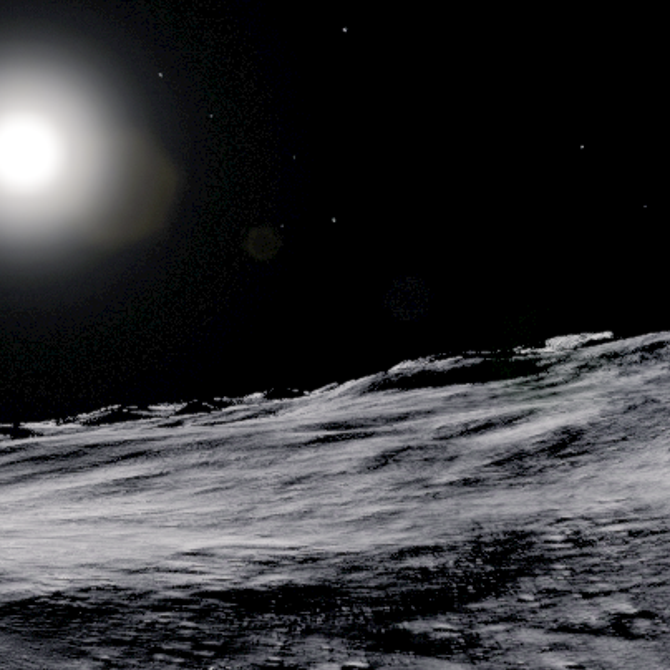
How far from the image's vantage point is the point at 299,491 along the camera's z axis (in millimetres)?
46082

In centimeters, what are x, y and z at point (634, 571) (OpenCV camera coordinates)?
(1266, 988, 2425)

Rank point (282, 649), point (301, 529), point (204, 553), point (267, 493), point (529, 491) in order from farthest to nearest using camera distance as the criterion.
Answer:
point (267, 493), point (529, 491), point (301, 529), point (204, 553), point (282, 649)

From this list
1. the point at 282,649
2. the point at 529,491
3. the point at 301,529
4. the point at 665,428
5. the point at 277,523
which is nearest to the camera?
the point at 282,649

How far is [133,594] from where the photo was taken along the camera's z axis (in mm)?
19266

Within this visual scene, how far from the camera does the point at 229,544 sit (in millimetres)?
28050

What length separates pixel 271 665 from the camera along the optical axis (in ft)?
50.4

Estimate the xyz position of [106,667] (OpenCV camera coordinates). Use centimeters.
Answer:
(-566, 813, 1417)

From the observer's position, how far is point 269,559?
2549cm

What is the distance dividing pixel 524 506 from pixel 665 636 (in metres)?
17.0

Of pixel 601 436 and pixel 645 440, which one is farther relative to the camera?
pixel 601 436

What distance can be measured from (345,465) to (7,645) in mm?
44736

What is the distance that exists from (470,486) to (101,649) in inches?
1289

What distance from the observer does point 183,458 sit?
3019 inches

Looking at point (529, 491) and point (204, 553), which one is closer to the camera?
point (204, 553)

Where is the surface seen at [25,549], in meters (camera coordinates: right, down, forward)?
(-13.40, 9.17, 24.04)

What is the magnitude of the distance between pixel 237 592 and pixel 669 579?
56.7 ft

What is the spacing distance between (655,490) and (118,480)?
178ft

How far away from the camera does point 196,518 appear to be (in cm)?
3690

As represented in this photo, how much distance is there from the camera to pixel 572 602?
2144 cm

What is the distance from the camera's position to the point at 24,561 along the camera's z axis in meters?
21.7

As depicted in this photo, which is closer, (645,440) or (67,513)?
(67,513)

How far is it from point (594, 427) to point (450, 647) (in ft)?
167
